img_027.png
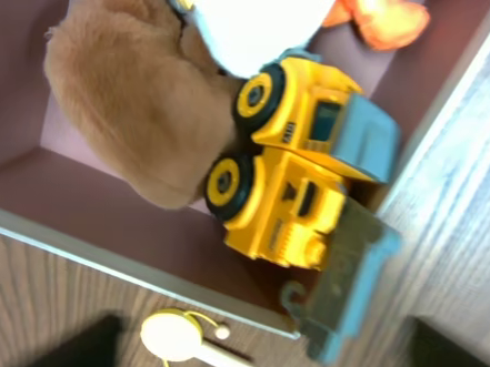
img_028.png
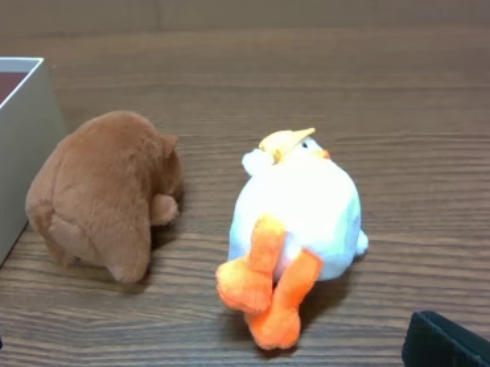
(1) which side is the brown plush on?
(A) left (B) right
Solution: A
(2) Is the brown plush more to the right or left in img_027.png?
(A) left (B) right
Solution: A
